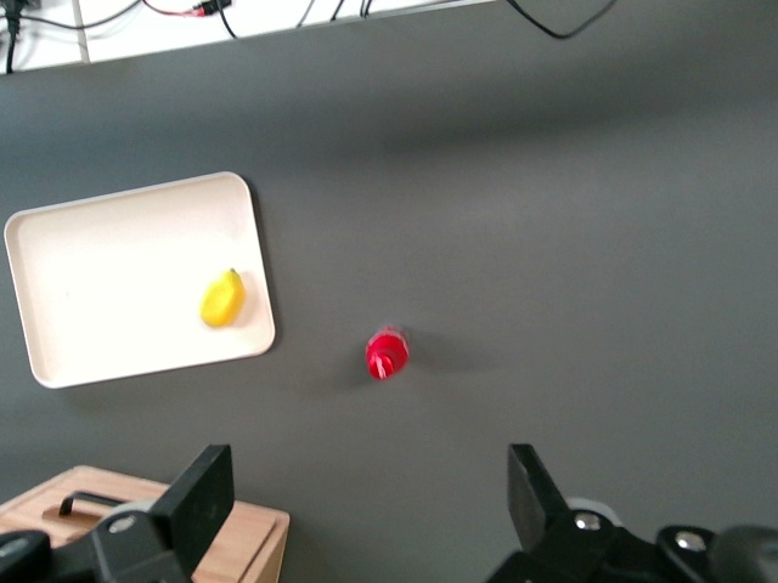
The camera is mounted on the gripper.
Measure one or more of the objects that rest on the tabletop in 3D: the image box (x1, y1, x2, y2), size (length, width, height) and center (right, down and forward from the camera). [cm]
red bottle: [366, 326, 408, 380], [5.3, 4.9, 11.5], [-0.2, 7.6, 62.1] cm

